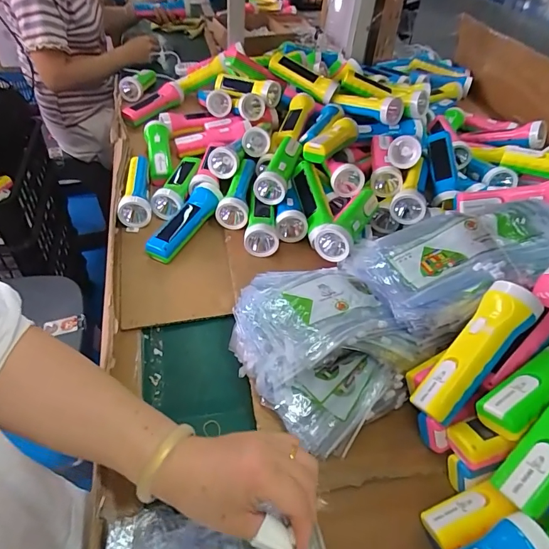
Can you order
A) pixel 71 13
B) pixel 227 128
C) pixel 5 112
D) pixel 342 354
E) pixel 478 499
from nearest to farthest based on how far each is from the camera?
pixel 478 499 < pixel 342 354 < pixel 227 128 < pixel 71 13 < pixel 5 112

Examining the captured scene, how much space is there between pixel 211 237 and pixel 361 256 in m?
0.26

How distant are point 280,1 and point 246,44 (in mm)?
530

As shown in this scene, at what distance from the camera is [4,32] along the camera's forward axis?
53.00 inches

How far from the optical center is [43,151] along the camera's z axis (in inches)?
46.22

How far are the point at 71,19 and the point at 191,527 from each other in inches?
46.51

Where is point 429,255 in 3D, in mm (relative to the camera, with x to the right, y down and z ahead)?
(198, -24, 530)

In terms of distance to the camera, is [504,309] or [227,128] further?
[227,128]

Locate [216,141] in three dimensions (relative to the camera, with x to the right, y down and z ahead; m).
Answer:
(-0.122, -0.278, 0.850)

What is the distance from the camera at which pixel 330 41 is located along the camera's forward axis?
4.896ft

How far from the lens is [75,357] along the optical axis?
378 mm

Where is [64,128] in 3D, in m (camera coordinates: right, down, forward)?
(-0.627, -0.436, 1.201)

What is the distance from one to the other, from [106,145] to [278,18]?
30.19 inches

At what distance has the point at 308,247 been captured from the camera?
2.228 feet

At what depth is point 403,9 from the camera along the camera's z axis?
46.83 inches

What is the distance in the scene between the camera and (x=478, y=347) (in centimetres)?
42.5

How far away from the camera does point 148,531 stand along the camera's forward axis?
1.201 feet

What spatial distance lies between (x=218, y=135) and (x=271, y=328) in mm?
532

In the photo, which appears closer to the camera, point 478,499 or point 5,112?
point 478,499

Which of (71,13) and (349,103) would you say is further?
(71,13)

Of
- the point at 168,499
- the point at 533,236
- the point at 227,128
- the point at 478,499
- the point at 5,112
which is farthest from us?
the point at 5,112

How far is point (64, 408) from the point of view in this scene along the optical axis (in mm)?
344

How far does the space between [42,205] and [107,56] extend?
1.706 feet
